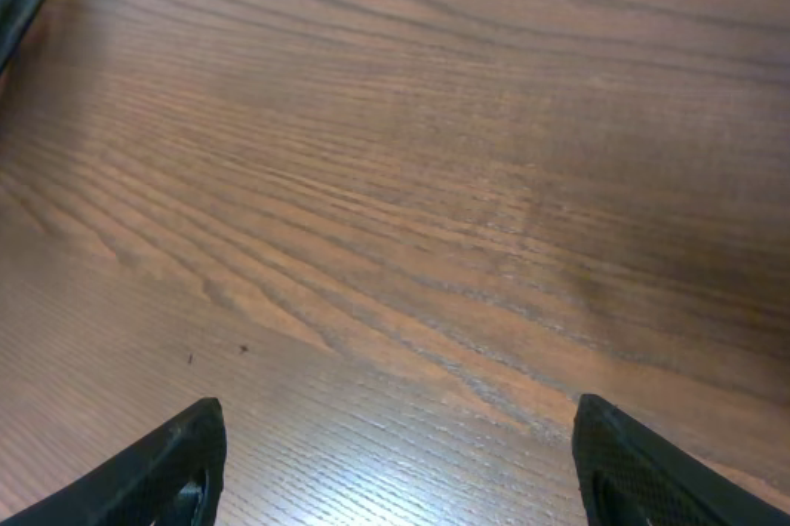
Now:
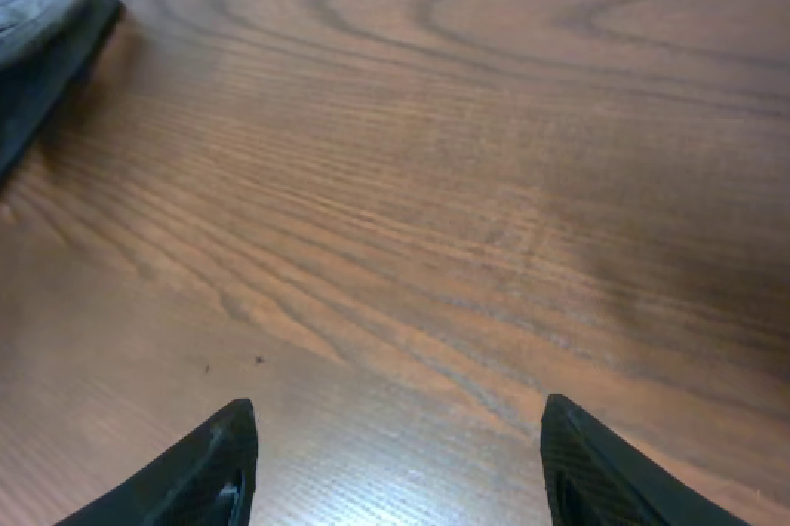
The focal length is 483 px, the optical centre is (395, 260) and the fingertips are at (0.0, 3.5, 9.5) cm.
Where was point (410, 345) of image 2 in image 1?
[400, 332]
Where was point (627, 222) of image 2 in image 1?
[626, 201]
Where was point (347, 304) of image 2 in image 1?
[334, 290]
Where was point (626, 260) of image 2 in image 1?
[625, 240]
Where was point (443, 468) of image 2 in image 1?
[435, 459]
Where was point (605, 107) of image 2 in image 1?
[603, 79]
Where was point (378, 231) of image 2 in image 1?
[366, 214]
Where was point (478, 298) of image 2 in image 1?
[469, 282]
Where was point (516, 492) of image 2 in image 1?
[511, 483]
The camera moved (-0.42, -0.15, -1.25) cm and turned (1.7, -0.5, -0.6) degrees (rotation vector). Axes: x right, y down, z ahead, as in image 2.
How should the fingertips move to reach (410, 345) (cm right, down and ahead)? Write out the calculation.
Same point in image 1: (400, 332)
Lens distortion: small
With the camera's turn undone = (400, 332) rotated by (-1.7, 0.5, 0.6) degrees = (403, 347)
Parallax in x = 403 − 410 = -7 px, too small to triangulate
Estimated depth ≈ 26.6 cm
Right of the camera = (x − centre x) × depth ÷ focal length = (410 − 395) × 26.6 ÷ 483 = 0.8 cm
Down from the camera = (y − centre y) × depth ÷ focal length = (345 − 260) × 26.6 ÷ 483 = 4.7 cm
Offset = (right, down, depth) − fingertips = (0.8, 4.7, 26.6) − (0.0, 3.5, 9.5) = (0.8, 1.2, 17.1) cm
Between the fingers? no
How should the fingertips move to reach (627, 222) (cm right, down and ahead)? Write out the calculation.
Same point in image 1: (626, 201)
Lens distortion: small
With the camera's turn undone = (626, 201) rotated by (-1.7, 0.5, 0.6) degrees = (631, 218)
Parallax in x = 631 − 627 = 4 px, too small to triangulate
Estimated depth ≈ 24.9 cm
Right of the camera ≈ 12.1 cm
Down from the camera ≈ -1.9 cm
Offset = (right, down, depth) − fingertips = (12.1, -1.9, 24.9) − (0.0, 3.5, 9.5) = (12.1, -5.4, 15.4) cm
Between the fingers? no
